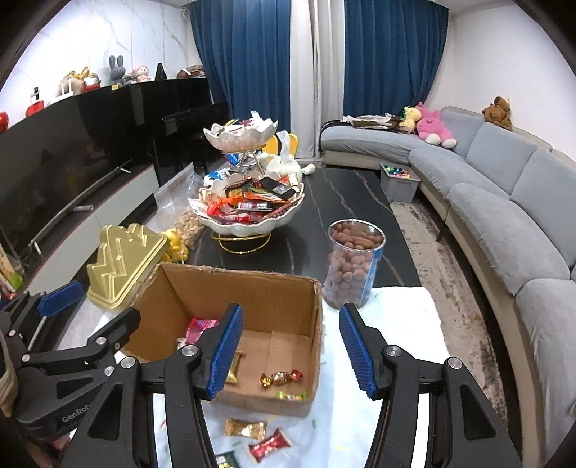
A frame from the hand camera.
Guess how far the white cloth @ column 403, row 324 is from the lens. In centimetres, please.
36.1 centimeters
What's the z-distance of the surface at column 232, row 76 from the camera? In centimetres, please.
190.7 centimeters
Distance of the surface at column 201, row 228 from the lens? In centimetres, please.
60.8 centimeters
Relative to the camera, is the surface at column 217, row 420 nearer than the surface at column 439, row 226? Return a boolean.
True
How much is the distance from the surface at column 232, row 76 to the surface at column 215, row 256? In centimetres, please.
245.2 centimeters
